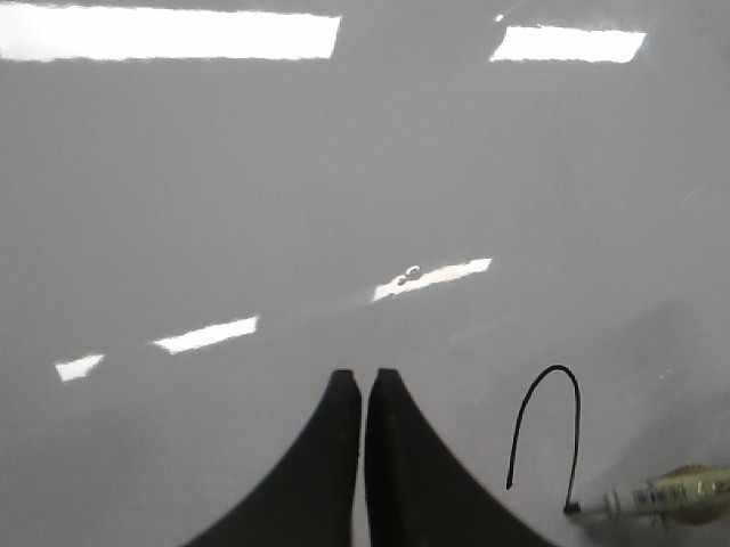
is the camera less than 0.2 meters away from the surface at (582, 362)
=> no
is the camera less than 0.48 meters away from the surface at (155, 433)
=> yes
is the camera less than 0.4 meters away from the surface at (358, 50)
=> yes
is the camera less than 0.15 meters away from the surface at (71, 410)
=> no
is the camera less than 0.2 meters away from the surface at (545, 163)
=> no
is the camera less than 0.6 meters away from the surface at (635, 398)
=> yes
